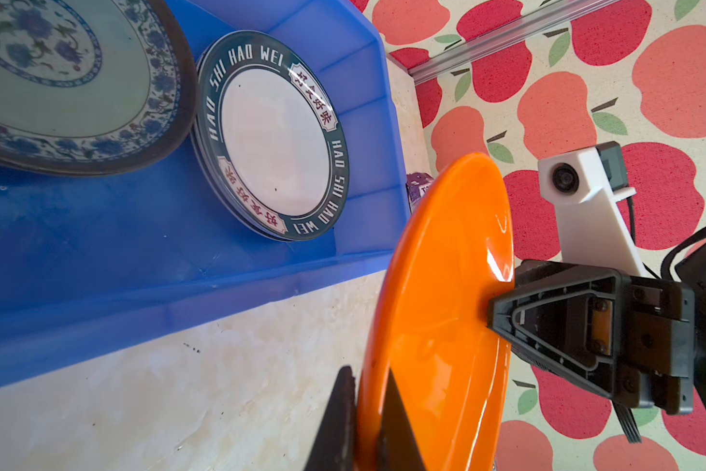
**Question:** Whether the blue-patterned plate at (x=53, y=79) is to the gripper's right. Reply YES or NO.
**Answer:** NO

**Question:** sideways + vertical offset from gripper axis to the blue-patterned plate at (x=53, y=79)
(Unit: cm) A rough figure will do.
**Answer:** 16 centimeters left / 6 centimeters up

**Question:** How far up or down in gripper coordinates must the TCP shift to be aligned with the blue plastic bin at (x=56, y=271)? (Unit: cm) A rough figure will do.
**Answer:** 2 centimeters down

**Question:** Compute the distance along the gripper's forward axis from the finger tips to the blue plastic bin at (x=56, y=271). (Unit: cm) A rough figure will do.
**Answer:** 8 centimeters

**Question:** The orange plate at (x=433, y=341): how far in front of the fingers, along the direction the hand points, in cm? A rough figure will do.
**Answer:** 4 centimeters

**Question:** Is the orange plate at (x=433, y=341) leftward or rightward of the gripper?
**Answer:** Right

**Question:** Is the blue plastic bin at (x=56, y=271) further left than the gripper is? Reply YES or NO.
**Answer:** YES

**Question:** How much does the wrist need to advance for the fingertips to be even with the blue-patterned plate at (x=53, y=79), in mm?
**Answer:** 114 millimeters

